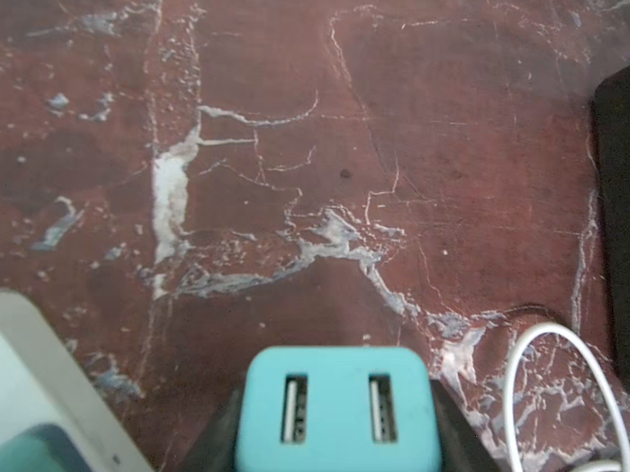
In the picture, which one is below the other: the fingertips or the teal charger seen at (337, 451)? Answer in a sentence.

The teal charger seen at (337, 451) appears below the fingertips in the picture.

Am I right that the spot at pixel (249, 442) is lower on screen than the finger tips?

Yes.

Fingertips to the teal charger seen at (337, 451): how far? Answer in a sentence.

The gap between the jaw tips and the teal charger seen at (337, 451) is about 1.0 inches.

